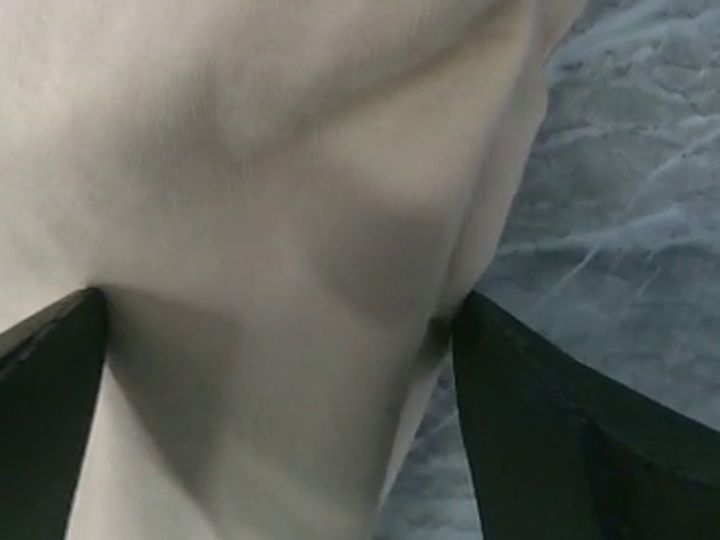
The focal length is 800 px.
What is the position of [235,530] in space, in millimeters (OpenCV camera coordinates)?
(-23, 48, 148)

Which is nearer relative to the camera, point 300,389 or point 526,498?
point 526,498

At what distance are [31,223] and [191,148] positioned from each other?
0.120 feet

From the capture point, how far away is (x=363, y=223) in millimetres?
121

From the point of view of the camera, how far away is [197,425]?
5.64 inches

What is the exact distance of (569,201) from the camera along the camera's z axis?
13.9 centimetres

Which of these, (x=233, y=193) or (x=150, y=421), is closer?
(x=233, y=193)

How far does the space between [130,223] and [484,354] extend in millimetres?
62

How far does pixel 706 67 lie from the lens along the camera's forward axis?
4.88 inches

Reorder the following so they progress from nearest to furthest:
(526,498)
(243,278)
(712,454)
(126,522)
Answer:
(712,454) < (526,498) < (243,278) < (126,522)

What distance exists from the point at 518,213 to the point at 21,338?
0.278ft

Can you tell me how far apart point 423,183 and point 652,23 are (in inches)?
1.74

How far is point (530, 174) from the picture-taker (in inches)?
5.44

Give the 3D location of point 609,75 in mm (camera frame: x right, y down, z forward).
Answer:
(40, -31, 128)

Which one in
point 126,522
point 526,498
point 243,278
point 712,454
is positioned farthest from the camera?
point 126,522

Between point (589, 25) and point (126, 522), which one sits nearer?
point (589, 25)

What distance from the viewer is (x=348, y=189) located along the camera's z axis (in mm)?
120

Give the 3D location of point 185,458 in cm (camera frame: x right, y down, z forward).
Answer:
(-3.2, 3.4, 14.7)

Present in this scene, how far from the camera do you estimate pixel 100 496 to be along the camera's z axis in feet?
0.526

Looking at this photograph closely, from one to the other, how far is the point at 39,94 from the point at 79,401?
0.052 m

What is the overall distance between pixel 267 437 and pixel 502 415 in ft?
0.140

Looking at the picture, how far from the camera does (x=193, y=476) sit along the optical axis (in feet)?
0.484

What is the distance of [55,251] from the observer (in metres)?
0.138
